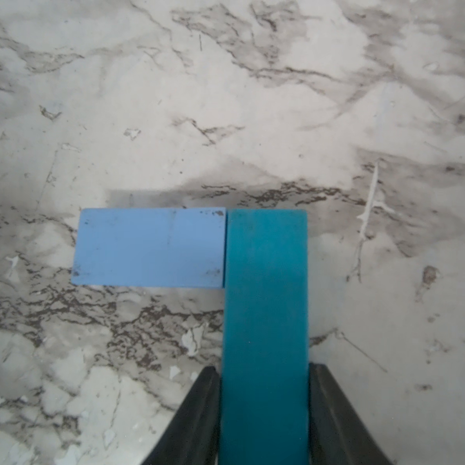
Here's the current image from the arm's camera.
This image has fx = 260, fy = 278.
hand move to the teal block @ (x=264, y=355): 0.2 centimetres to the right, 2.1 centimetres up, 0.6 centimetres back.
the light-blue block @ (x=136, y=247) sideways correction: 4.7 centimetres to the left.
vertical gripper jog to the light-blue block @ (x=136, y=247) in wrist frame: 3.8 centimetres up.
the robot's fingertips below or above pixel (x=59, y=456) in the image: Above.
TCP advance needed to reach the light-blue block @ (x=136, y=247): 2.5 centimetres.
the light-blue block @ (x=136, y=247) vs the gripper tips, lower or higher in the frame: Higher.
